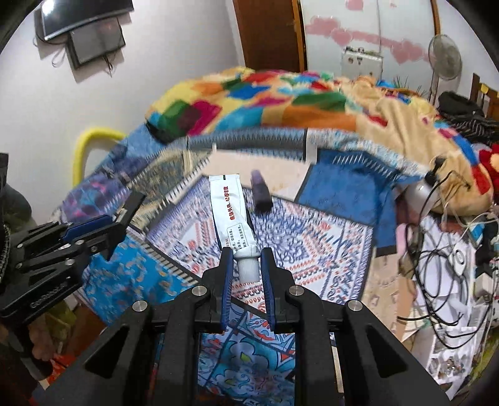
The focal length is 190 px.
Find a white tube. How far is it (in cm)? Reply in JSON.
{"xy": [234, 233], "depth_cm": 13.1}
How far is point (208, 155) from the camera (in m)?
0.408
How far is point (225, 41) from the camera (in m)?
1.748
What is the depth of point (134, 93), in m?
1.055
